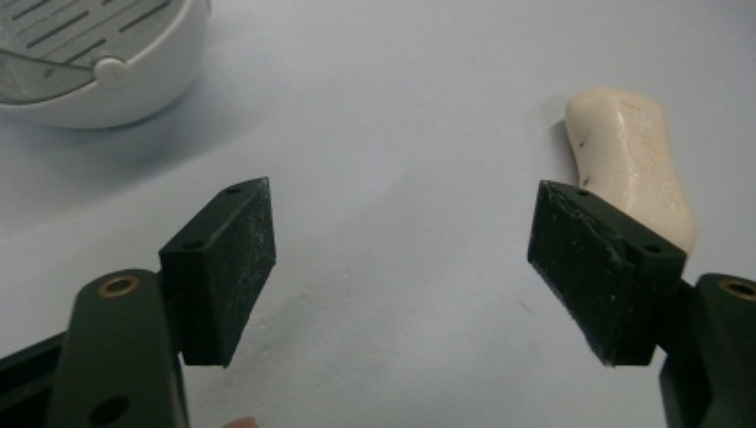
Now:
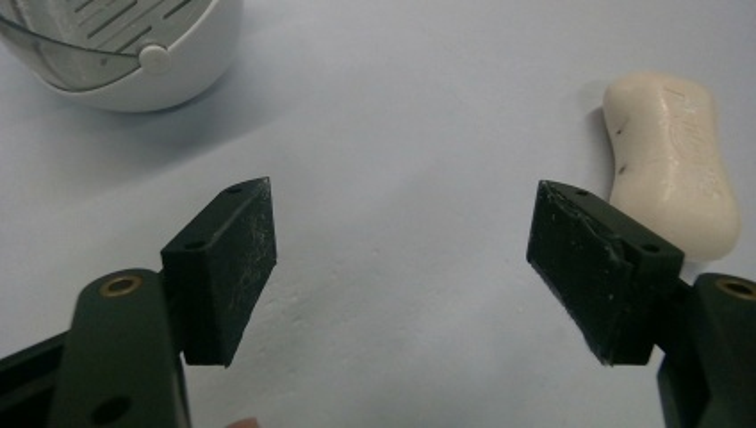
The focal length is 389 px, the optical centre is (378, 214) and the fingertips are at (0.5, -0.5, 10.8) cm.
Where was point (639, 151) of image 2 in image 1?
[601, 163]
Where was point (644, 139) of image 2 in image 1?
[605, 152]
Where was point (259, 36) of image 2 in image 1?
[221, 51]
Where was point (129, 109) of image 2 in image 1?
[80, 125]
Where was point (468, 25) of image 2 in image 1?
[431, 40]
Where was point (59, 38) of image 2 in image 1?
out of view
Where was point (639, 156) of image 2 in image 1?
[601, 168]
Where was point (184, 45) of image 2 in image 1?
[145, 59]
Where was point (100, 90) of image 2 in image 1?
[44, 103]
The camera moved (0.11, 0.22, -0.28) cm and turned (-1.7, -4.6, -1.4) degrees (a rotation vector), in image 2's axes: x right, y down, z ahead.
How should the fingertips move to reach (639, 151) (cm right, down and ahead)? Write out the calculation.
Match in image 1: (601, 163)
Lens distortion: small
Without the rotation = (601, 163) rotated by (1.7, 4.6, 1.4) degrees = (647, 154)
Parallax in x = 647 - 639 = 8 px, too small to triangulate
Estimated depth: about 16.8 cm
Right of the camera = (x - centre x) * depth / focal length = (639 - 378) * 16.8 / 389 = 11.3 cm
Down from the camera = (y - centre y) * depth / focal length = (151 - 214) * 16.8 / 389 = -2.7 cm
From the fingertips = (right, down, depth) - fingertips = (11.3, -2.7, 16.8) - (0.5, -0.5, 10.8) = (10.8, -2.2, 6.0) cm
If I closed now, would that point be between the fingertips? no
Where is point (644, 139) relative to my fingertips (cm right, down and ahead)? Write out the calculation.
Match in image 1: (605, 152)
Lens distortion: small
Without the rotation = (605, 152) rotated by (1.7, 4.6, 1.4) degrees = (652, 143)
Parallax in x = 652 - 644 = 8 px, too small to triangulate
Estimated depth: about 16.9 cm
Right of the camera = (x - centre x) * depth / focal length = (644 - 378) * 16.9 / 389 = 11.6 cm
Down from the camera = (y - centre y) * depth / focal length = (139 - 214) * 16.9 / 389 = -3.3 cm
From the fingertips = (right, down, depth) - fingertips = (11.6, -3.3, 16.9) - (0.5, -0.5, 10.8) = (11.1, -2.8, 6.1) cm
If I closed now, would that point be between the fingertips? no
